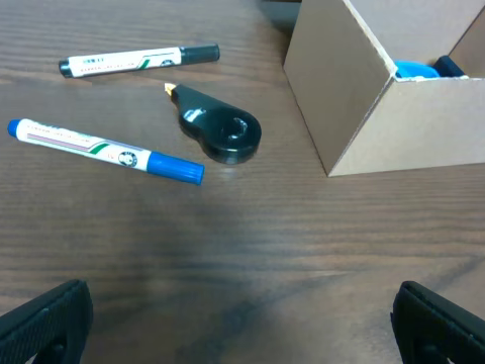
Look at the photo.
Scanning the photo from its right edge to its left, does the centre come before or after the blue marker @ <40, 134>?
Before

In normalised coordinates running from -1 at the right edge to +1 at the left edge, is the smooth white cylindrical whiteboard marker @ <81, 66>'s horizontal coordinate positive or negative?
Positive

